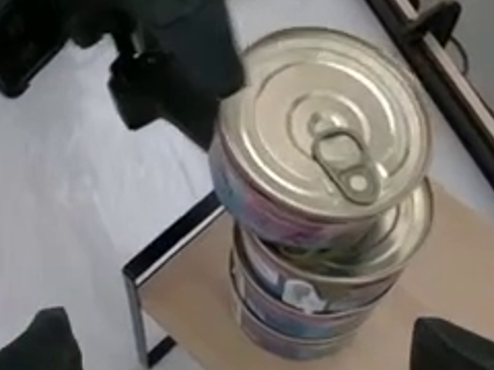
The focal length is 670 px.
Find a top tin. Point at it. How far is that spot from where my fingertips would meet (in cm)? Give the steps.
Where the fingertips would meet: at (258, 341), depth ≈ 10.9 cm
Top tin: at (322, 122), depth ≈ 24.5 cm
Ahead = object depth − fingertip depth = 24.5 − 10.9 = 13.6 cm
Right of the fingertips ≈ 3.7 cm
Down from the fingertips ≈ -5.7 cm
Distance = √(ahead² + right² + down²) = √(13.6² + 3.7² + (-5.7)²) = 15.2 cm
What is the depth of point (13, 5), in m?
0.290
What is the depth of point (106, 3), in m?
0.260
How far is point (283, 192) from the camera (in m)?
0.238
